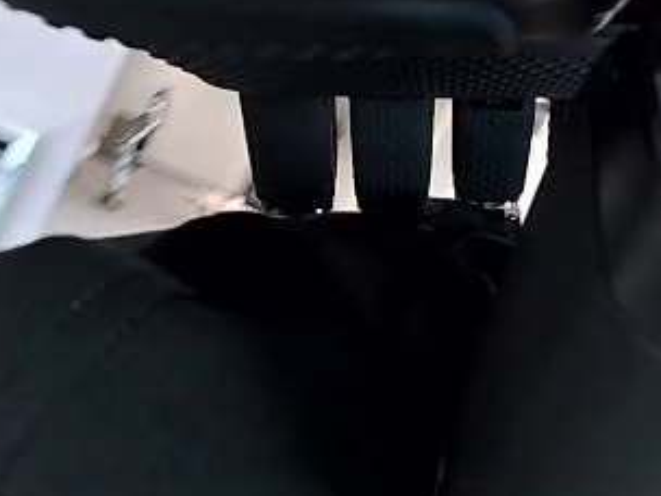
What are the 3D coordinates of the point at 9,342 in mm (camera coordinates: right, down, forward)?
(-45, 13, 105)

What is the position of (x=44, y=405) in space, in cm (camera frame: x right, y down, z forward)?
(-3.8, 2.1, 10.0)

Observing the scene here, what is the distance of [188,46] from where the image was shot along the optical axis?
0.083 m

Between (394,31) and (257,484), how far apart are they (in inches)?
2.61

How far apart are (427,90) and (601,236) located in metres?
0.063

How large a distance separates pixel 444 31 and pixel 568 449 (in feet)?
0.178

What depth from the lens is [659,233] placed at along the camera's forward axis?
2.63 inches

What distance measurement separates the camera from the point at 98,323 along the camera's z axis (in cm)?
10.5

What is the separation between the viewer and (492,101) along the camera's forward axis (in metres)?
0.130

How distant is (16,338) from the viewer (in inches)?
4.13

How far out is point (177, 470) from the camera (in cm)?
9.9

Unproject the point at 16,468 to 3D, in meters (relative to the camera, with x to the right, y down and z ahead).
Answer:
(-0.041, 0.030, 0.099)

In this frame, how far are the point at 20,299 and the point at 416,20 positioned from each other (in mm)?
77

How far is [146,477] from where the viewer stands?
99 millimetres

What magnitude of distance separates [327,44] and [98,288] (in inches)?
2.26

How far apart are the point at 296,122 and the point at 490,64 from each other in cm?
4.9

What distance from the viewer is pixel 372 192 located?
6.02 inches

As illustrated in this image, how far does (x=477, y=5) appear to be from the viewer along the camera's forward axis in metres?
0.066

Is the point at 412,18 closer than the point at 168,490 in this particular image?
Yes
